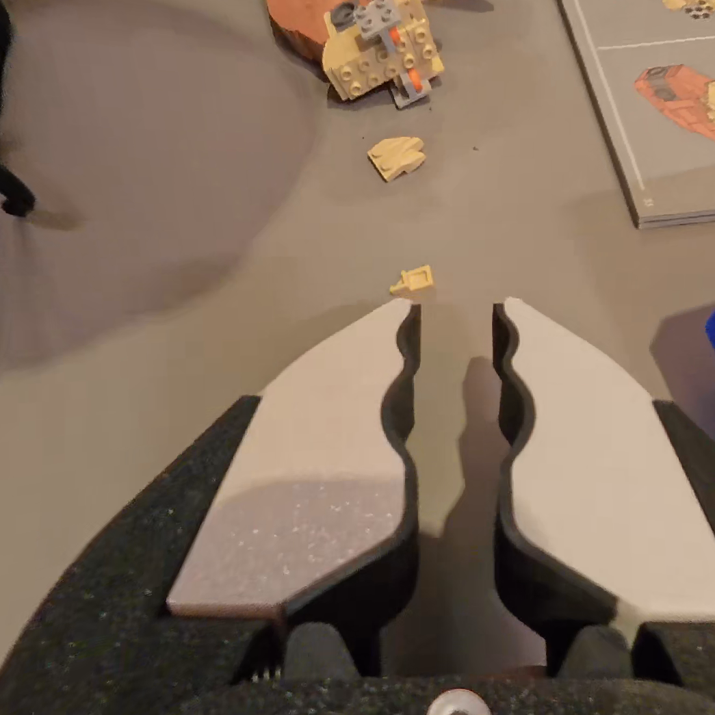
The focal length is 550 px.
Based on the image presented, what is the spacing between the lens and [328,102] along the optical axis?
0.787ft

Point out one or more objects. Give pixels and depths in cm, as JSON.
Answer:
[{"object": "model", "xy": [362, 23], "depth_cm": 20.1}]

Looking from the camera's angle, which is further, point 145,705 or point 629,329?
point 629,329

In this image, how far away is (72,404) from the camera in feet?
0.648

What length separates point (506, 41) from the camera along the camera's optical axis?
24.0 cm

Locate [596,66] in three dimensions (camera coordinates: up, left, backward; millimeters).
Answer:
(126, -104, -220)

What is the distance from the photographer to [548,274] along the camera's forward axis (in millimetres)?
185

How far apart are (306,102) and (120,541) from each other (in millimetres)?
212

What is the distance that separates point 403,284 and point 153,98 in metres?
0.150

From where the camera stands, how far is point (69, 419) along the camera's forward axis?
195mm

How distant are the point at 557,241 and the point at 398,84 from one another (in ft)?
0.324

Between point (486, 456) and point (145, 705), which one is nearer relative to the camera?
point (145, 705)

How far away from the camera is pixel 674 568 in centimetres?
6.2

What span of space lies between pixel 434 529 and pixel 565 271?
0.099m

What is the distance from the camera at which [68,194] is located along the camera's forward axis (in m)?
0.240

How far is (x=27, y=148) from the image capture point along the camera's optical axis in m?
0.255

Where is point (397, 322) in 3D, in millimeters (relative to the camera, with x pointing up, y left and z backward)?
(8, -10, -116)
